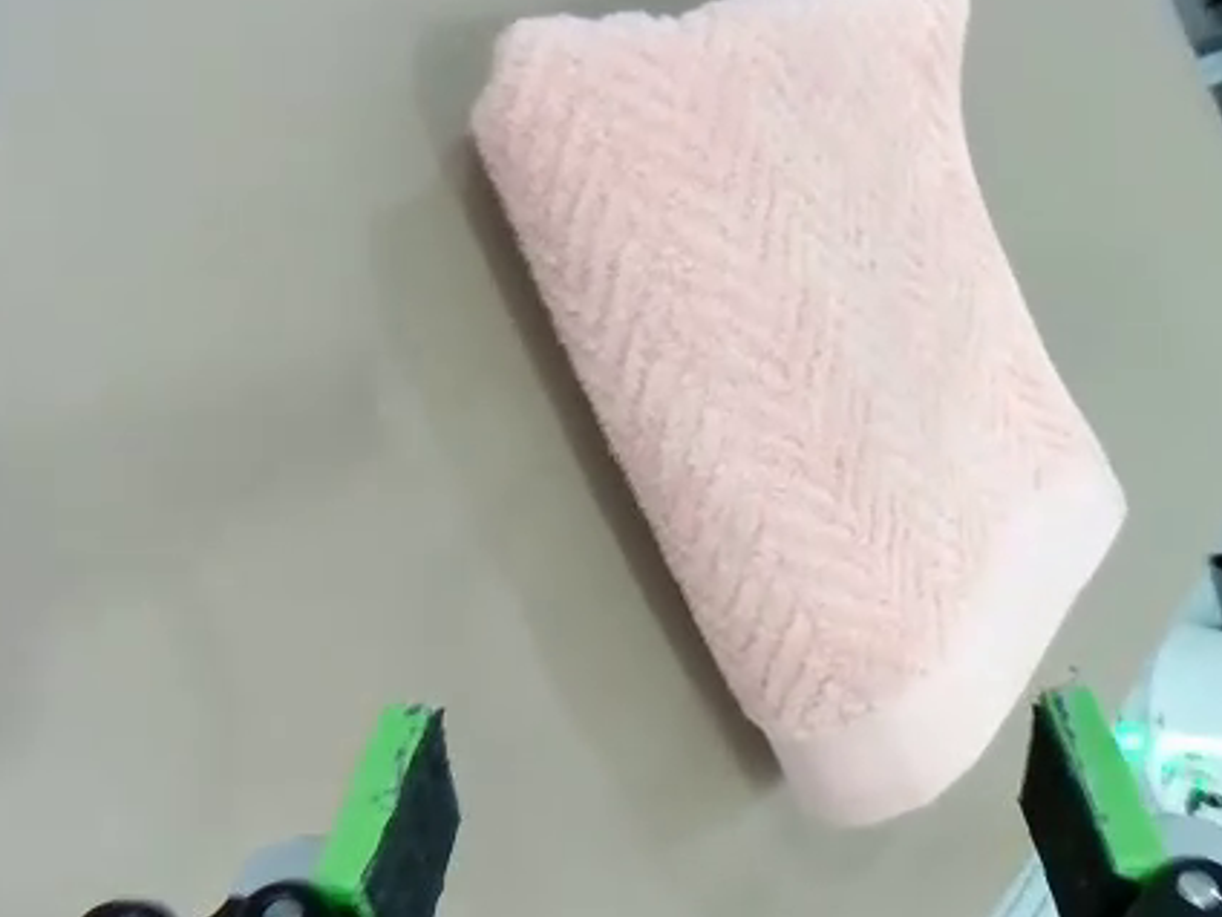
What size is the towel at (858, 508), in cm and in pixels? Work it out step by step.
Physical size ≈ 24.7 cm
Opposite edges: (702, 7), (945, 788)
Size in pixels = √((945 − 702)² + (788 − 7)²) = 818 px
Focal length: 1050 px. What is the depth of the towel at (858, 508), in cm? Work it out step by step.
Depth = focal length × physical size ÷ size in pixels = 1050 × 24.7 ÷ 818 = 31.7 cm
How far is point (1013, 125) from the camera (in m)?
0.528
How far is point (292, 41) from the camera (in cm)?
26.4
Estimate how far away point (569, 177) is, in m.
0.267
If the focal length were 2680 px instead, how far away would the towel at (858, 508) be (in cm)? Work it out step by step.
Depth = focal length × physical size ÷ size in pixels = 2680 × 24.7 ÷ 818 = 80.9 cm
